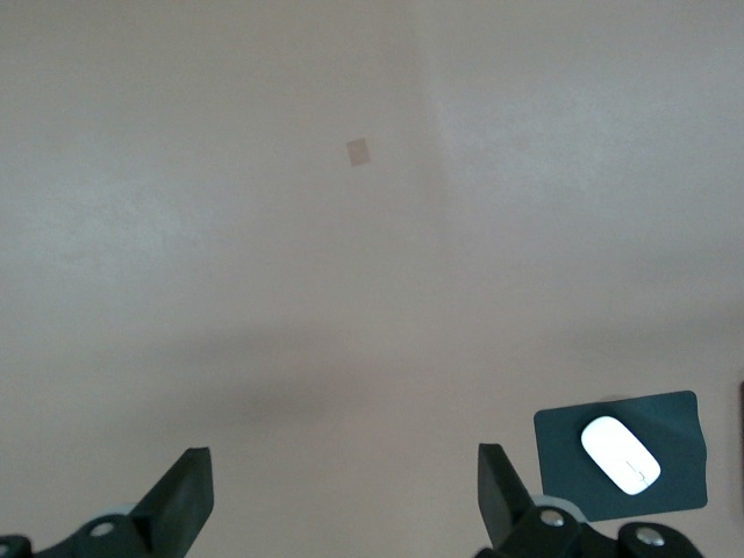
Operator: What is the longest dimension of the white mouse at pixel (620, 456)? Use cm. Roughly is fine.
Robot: Looks like 11 cm.
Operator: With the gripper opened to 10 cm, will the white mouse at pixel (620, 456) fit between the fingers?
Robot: Yes
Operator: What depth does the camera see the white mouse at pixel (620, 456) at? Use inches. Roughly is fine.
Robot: Looks like 22 in.
